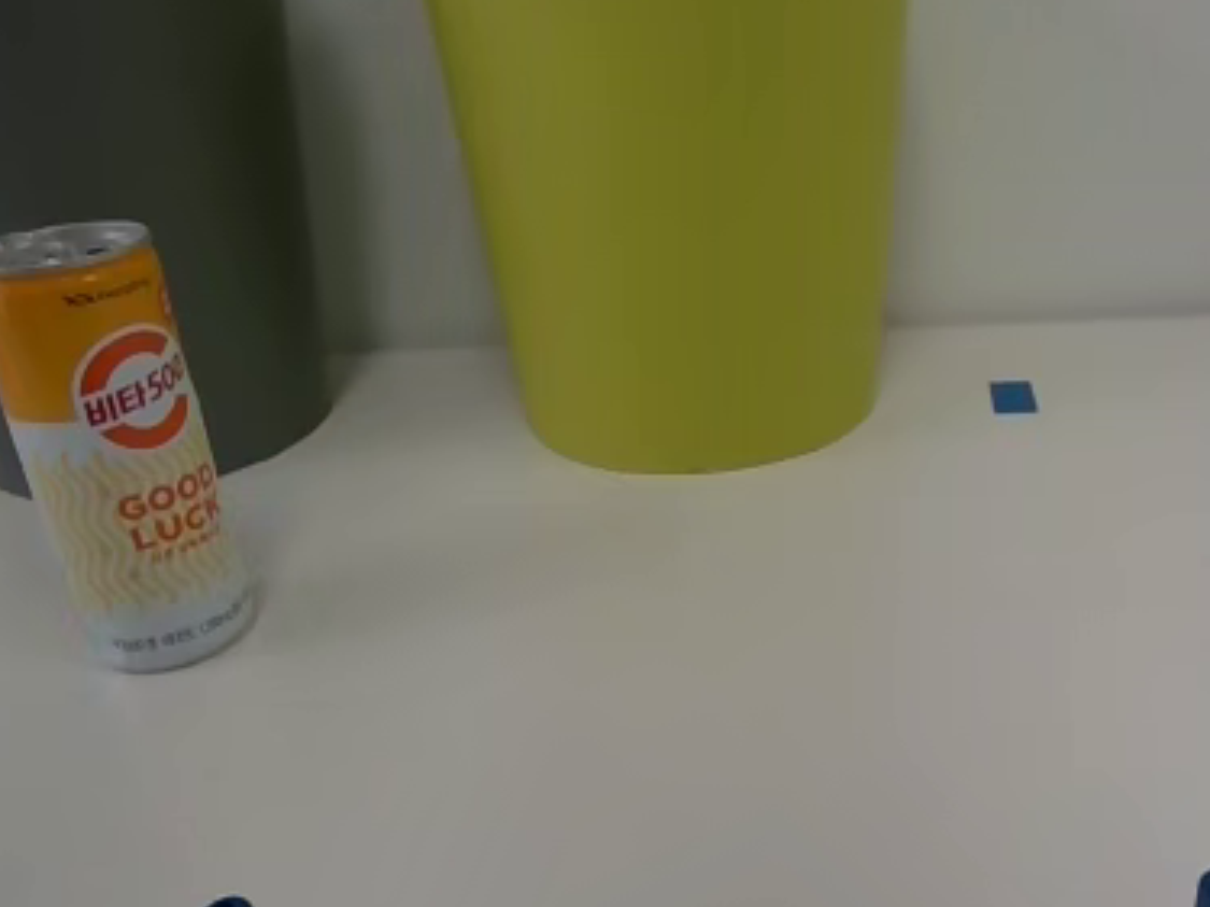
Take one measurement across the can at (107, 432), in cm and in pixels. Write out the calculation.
Physical size ≈ 13.8 cm
Endpoints: (47, 230), (177, 663)
Apparent size = √((177 − 47)² + (663 − 230)²) = 452 px
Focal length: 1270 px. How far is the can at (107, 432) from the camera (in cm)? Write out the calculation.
Distance from the camera = focal length × physical size / apparent size = 1270 × 13.8 / 452 = 38.8 cm
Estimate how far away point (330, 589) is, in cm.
45.3
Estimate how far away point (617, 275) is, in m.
0.482
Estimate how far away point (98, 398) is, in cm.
36.0
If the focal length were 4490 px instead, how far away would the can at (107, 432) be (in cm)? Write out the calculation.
Distance from the camera = focal length × physical size / apparent size = 4490 × 13.8 / 452 = 137.1 cm
